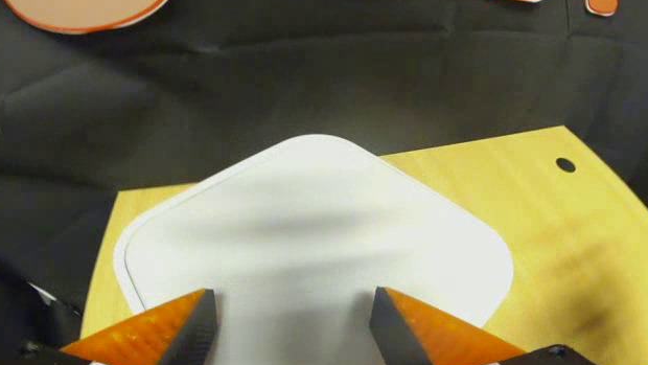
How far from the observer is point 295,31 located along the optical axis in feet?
1.291

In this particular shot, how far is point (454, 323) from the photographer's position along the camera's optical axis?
114 mm

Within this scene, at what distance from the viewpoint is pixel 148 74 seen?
0.404 m

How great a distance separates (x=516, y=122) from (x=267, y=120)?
0.612 metres

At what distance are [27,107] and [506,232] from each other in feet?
2.825

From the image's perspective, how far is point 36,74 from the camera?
325 millimetres

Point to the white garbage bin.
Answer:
(309, 277)

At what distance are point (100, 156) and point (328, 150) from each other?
45.1 cm

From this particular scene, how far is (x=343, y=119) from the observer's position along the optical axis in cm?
57.3

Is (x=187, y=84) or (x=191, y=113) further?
(x=191, y=113)

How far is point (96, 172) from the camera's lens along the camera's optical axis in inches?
20.84

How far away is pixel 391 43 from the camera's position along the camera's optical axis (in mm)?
446

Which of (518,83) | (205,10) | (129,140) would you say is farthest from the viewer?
(518,83)

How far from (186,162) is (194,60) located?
254 millimetres

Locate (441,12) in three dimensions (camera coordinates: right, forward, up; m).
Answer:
(0.179, 0.408, 0.275)

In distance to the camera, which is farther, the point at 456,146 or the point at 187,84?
the point at 456,146

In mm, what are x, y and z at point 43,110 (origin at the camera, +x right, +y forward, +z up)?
(-431, 371, 119)

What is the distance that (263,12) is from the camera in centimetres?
35.7
